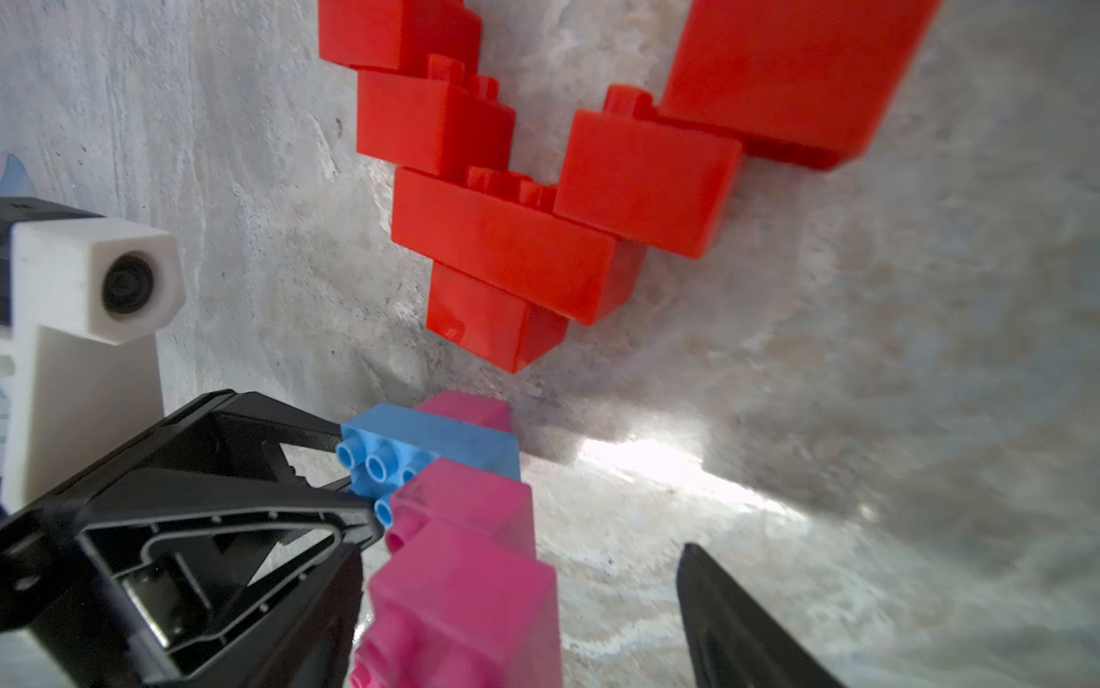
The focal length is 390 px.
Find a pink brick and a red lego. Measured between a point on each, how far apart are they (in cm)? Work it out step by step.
Pink brick: pixel (460, 495), depth ~ 9.9 cm
Red lego: pixel (647, 175), depth ~ 7.3 cm
Offset across the image ~ 7.7 cm
Depth offset = 9.9 - 7.3 = 2.6 cm
Distance = sqrt(offset across the image**2 + depth offset**2) = sqrt(7.7**2 + 2.6**2) = 8.1 cm
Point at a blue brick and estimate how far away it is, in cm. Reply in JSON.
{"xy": [395, 440], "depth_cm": 12.5}
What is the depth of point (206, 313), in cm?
26.1
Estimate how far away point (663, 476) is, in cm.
12.0
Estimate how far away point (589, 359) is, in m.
0.123
